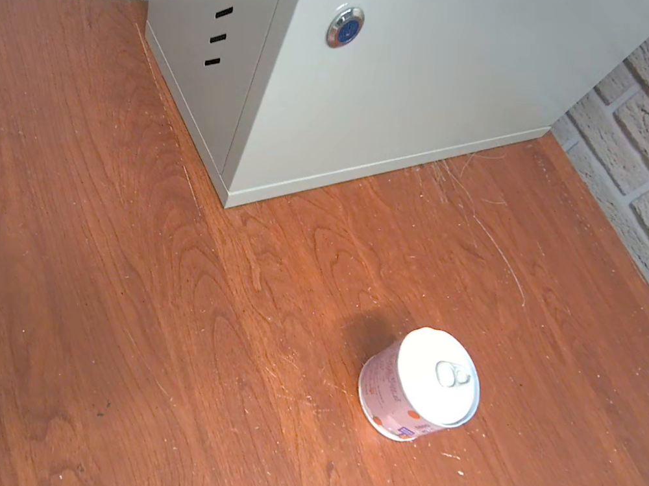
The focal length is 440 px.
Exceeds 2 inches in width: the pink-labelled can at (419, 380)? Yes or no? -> yes
